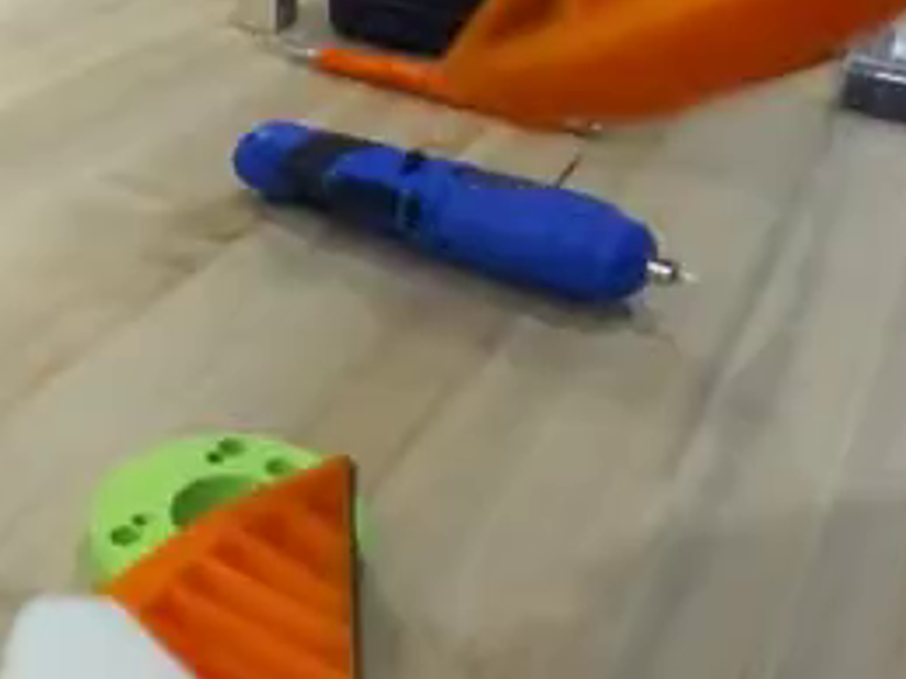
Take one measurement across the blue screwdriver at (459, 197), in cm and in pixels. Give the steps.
Real size ~ 4.7 cm
Edges: (441, 263), (469, 162)
Apparent size = sqrt((469 - 441)**2 + (263 - 162)**2) = 105 px
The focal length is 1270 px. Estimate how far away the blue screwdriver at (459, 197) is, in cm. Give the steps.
Depth = focal length * real size / apparent size = 1270 * 4.7 / 105 = 56.8 cm
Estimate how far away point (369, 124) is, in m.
0.73
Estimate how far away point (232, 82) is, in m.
0.76
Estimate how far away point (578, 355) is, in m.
0.54
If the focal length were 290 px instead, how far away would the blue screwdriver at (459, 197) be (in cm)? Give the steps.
Depth = focal length * real size / apparent size = 290 * 4.7 / 105 = 13.0 cm
